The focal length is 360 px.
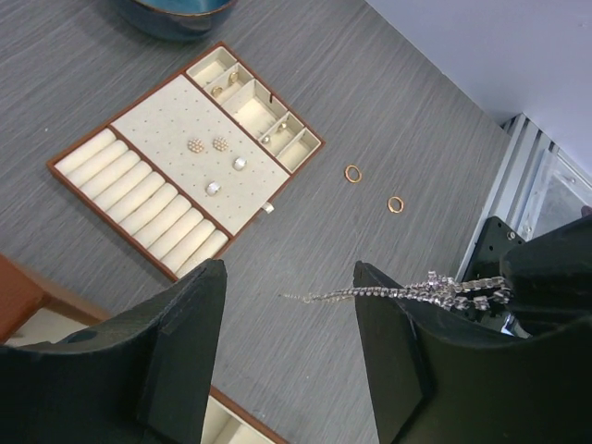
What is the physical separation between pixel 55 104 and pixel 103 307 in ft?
0.62

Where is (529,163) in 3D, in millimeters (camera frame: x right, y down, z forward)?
(362, -94, 559)

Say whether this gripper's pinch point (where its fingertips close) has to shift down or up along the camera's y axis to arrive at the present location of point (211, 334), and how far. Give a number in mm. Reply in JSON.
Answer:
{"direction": "down", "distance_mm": 19}

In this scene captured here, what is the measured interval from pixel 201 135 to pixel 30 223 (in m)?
0.16

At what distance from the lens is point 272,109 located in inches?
15.88

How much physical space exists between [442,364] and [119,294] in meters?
0.30

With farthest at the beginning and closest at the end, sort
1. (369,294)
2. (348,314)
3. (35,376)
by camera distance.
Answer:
(348,314) > (369,294) > (35,376)

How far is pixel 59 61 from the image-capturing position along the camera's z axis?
33.9cm

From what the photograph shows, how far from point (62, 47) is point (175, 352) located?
14.94 inches

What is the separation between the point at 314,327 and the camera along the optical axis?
0.36 meters

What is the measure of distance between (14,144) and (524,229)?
606 millimetres

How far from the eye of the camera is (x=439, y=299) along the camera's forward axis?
8.6 centimetres

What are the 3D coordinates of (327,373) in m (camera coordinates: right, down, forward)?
(0.031, 0.148, 0.358)

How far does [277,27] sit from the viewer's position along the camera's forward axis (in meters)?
0.45

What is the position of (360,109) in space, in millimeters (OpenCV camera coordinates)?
(80, -145, 460)

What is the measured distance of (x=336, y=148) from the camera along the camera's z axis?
43.1 centimetres

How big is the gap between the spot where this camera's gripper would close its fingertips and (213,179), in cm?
21.4

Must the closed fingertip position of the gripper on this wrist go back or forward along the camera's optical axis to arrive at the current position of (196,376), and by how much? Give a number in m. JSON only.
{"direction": "back", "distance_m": 0.045}

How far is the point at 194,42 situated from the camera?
15.61 inches

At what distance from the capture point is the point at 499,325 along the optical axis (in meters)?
0.44

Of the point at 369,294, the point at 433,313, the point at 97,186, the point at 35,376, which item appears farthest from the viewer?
the point at 97,186

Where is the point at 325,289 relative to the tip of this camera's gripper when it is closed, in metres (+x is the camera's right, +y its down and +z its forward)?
(0.033, 0.050, 0.230)

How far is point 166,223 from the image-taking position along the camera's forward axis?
31.7 cm

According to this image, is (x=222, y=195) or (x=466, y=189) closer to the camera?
(x=222, y=195)

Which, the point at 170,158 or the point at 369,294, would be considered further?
the point at 170,158

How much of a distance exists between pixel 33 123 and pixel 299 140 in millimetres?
251
